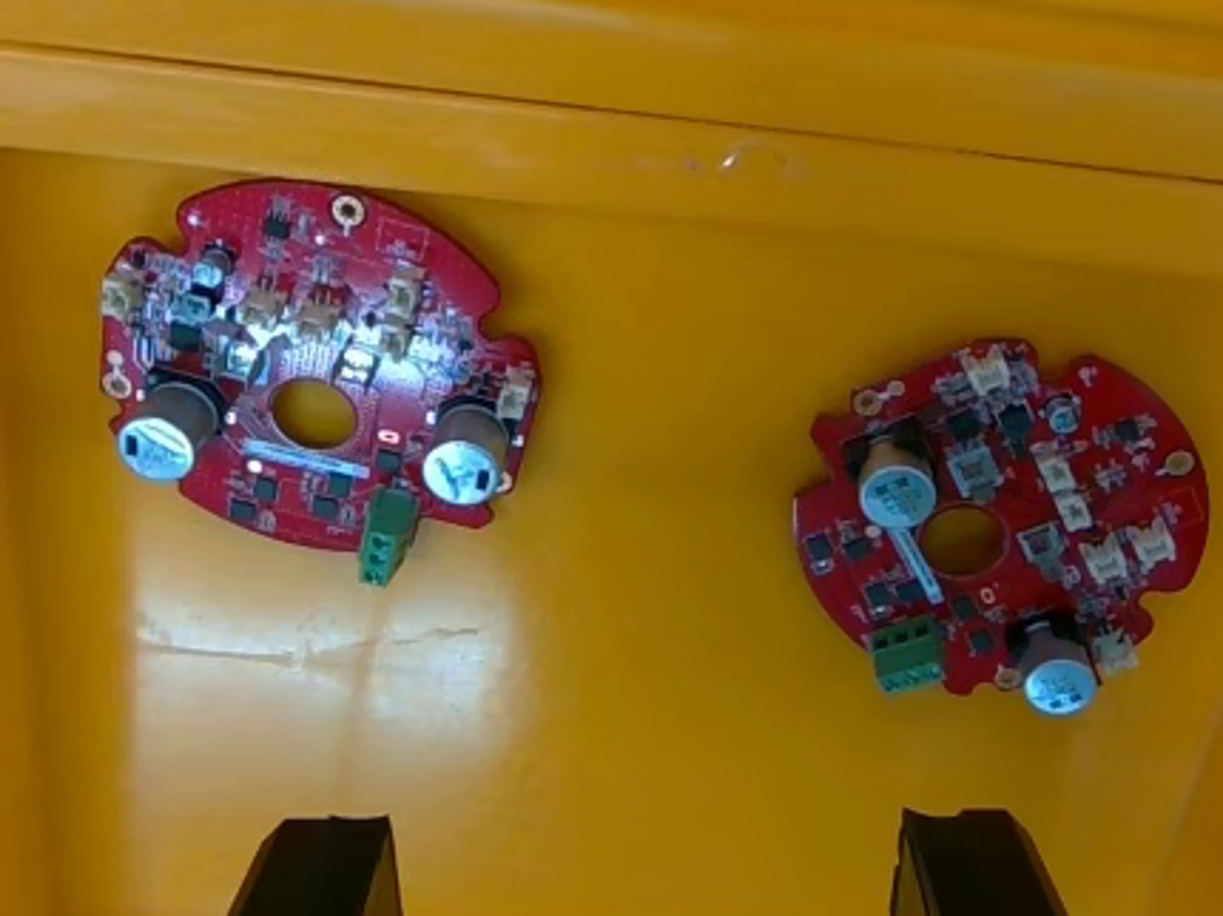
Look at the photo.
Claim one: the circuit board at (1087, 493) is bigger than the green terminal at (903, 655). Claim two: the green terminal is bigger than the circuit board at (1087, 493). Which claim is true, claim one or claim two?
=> claim one
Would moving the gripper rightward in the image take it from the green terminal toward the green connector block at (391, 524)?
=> no
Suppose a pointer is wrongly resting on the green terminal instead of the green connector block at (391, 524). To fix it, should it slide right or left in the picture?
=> left
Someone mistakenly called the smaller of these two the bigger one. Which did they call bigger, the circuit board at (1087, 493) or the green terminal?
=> the green terminal
